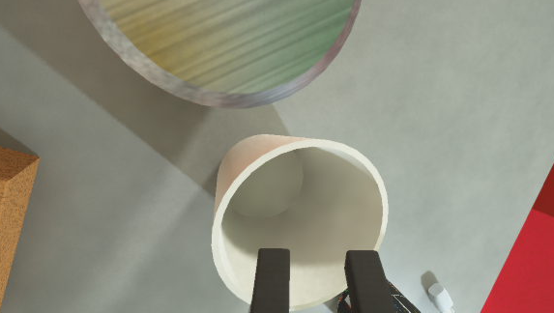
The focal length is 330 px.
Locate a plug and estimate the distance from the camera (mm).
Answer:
(441,300), 286 mm

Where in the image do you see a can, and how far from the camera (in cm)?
[221,16], 7.4 cm

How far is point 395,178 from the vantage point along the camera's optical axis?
0.826 feet

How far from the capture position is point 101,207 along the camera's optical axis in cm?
19.3

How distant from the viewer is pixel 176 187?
203 mm

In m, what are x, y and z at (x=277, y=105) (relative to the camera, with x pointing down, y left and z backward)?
(-0.031, 0.000, -0.209)

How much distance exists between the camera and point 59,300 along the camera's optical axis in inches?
7.84

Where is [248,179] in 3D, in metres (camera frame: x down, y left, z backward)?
(0.015, 0.017, -0.212)

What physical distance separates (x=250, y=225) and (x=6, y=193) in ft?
0.40

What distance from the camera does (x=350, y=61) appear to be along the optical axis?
0.710 ft

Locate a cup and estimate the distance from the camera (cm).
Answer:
(296,213), 21.7 cm

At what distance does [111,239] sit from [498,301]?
2.28 m

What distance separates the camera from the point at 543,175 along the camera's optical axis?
303mm

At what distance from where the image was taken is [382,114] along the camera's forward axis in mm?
234

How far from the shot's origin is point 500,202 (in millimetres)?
295
